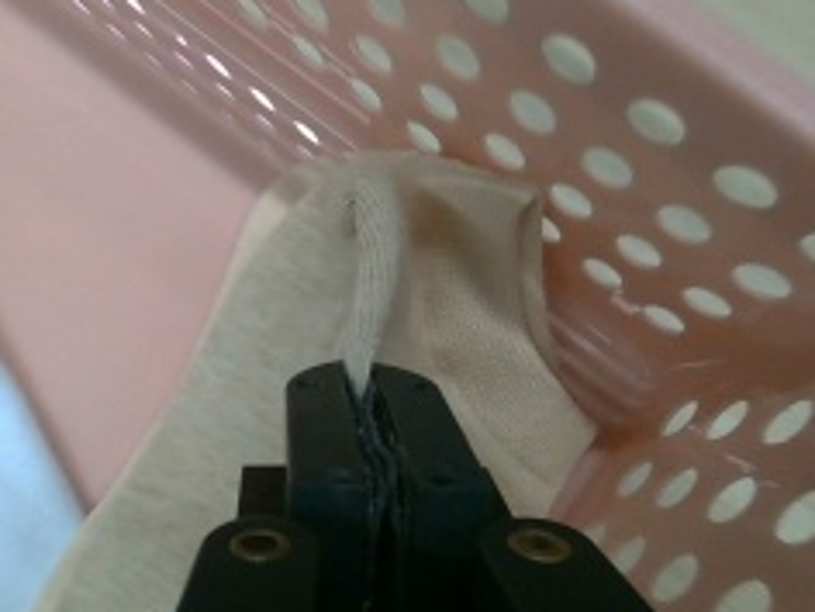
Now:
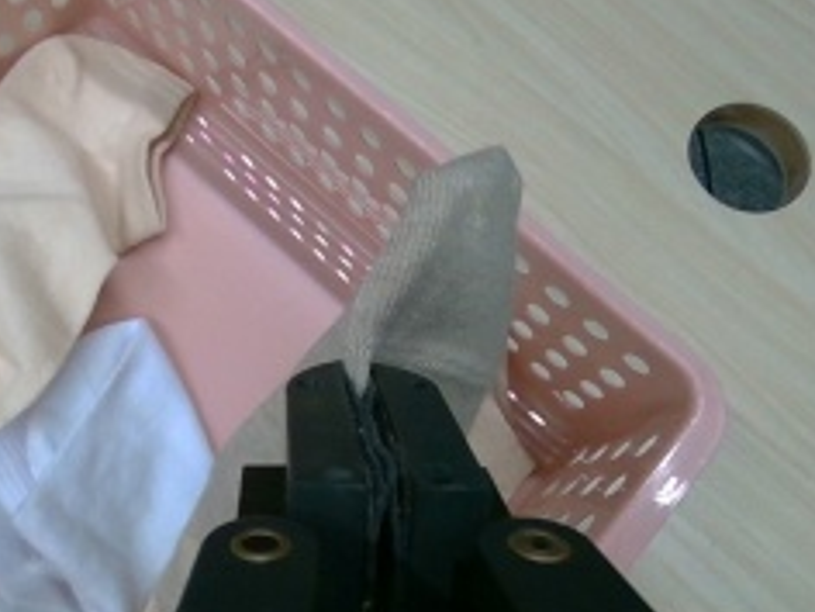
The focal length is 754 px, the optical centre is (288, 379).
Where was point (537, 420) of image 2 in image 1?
[590, 351]
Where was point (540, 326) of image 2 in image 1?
[609, 192]
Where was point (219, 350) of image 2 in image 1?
[55, 289]
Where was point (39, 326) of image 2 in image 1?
out of view
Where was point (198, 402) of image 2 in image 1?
[29, 380]
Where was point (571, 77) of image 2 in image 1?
out of view
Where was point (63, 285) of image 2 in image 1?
out of view
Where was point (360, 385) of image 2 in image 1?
on the gripper
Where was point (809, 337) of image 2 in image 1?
out of view
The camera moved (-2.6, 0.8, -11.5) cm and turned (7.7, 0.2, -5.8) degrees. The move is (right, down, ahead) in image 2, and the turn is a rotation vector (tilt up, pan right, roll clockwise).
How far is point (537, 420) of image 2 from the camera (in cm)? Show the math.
In image 1: (590, 351)
Lens distortion: small
Corrected for the turn = (590, 351) rotated by (-7.7, -0.2, 5.8) degrees = (585, 483)
Disparity in y = 483 - 420 = 63 px
Pixels from centre = 483 - 379 = 104 px
Depth = (focal length · move down - pixels from centre · move ahead) / disparity = (754 · 0.8 - 104 · (-11.5)) / 63 = (603.2 - (-1196)) / 63 = 1799.2 / 63 = 28.6 cm
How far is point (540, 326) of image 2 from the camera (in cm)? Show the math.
In image 1: (609, 192)
Lens distortion: small
Corrected for the turn = (609, 192) rotated by (-7.7, -0.2, 5.8) degrees = (611, 329)
Disparity in x = 611 - 540 = 71 px
Pixels from centre = 611 - 288 = 323 px
Depth = (focal length · move right - pixels from centre · move ahead) / disparity = (754 · (-2.6) - 323 · (-11.5)) / 71 = (-1960.4 - (-3714.5)) / 71 = 1754.1 / 71 = 24.7 cm
